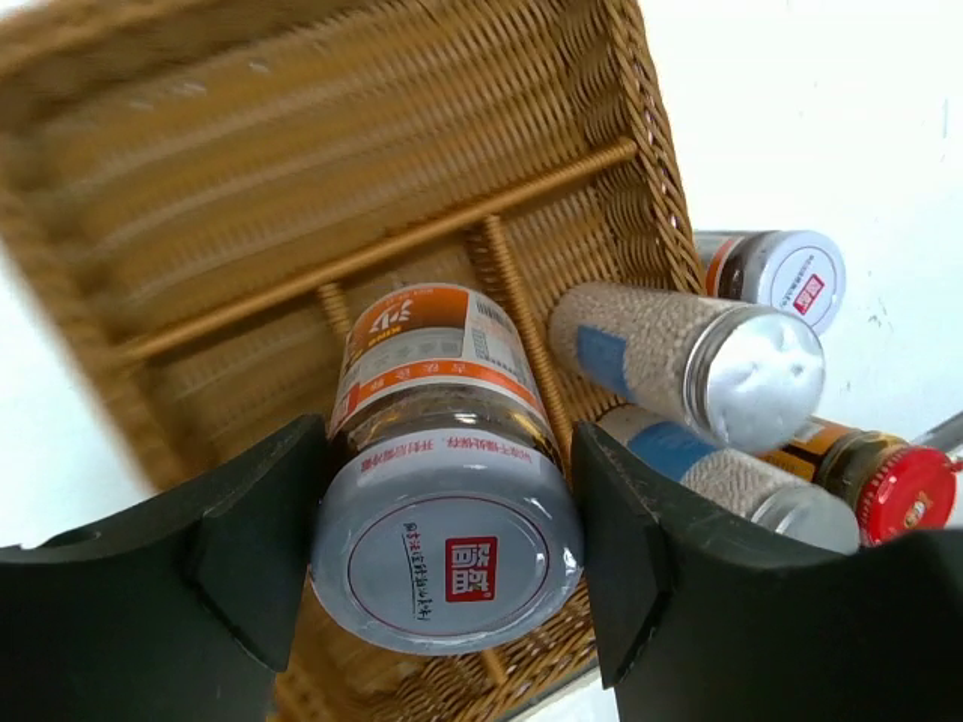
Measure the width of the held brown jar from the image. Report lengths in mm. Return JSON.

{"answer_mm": 46}

